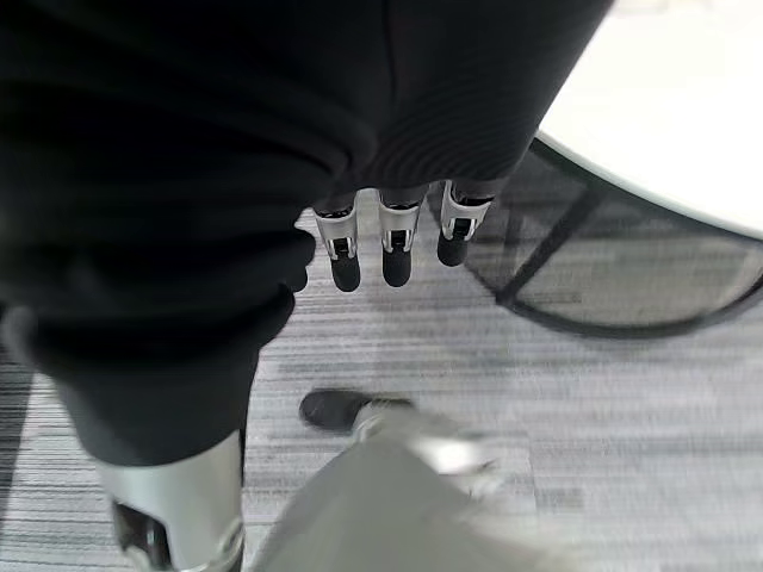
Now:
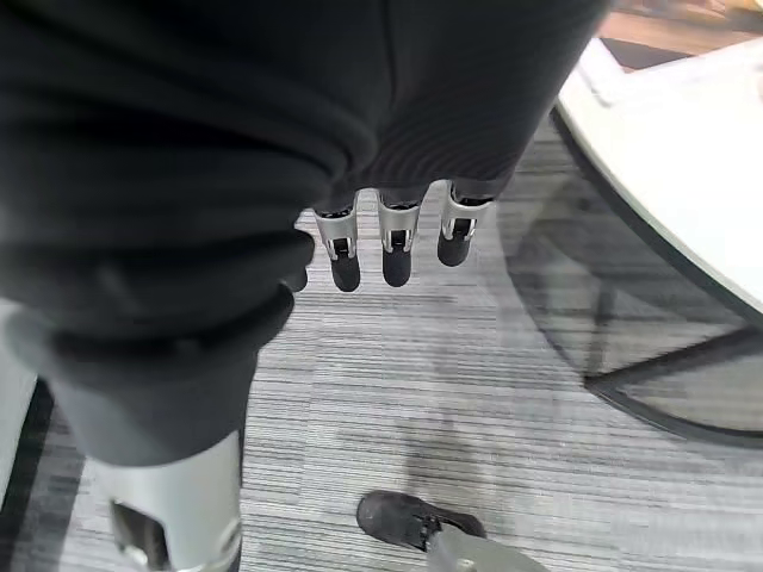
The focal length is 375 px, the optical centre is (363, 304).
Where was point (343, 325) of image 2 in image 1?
hidden
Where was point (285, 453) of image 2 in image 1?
hidden
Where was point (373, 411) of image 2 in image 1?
[312, 343]
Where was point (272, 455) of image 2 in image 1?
hidden
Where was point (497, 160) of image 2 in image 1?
on the gripper
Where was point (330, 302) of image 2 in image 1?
hidden
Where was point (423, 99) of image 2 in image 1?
on the gripper
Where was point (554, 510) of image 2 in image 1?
[475, 410]
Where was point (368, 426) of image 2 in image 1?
[308, 356]
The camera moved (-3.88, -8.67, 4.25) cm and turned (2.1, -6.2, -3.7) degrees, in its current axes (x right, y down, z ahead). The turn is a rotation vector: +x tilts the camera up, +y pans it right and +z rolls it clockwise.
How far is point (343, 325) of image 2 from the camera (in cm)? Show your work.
In image 1: hidden, so can't triangulate
Depth ~ 65.3 cm
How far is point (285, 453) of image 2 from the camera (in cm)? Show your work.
In image 1: hidden, so can't triangulate
Depth ~ 62.5 cm
